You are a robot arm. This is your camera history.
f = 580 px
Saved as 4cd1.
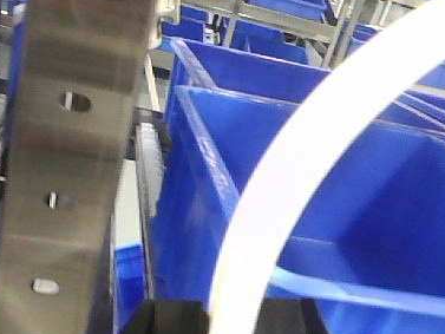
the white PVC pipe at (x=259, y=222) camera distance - 4.0 in
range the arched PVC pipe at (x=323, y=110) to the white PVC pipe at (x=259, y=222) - 0.9 in
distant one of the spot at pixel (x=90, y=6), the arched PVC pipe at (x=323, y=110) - the spot at pixel (x=90, y=6)
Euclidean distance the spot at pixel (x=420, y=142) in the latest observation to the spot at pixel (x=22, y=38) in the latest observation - 21.9 in
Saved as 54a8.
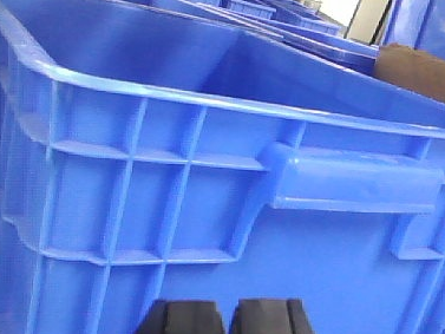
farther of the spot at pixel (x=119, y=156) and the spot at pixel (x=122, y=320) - the spot at pixel (x=122, y=320)
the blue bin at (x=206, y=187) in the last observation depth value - 10.6 in
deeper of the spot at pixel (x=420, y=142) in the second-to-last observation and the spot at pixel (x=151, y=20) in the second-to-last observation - the spot at pixel (x=420, y=142) in the second-to-last observation
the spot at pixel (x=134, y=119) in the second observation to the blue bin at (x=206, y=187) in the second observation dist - 2.0 in
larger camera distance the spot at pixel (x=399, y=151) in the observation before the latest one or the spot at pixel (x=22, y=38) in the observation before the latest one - the spot at pixel (x=399, y=151) in the observation before the latest one
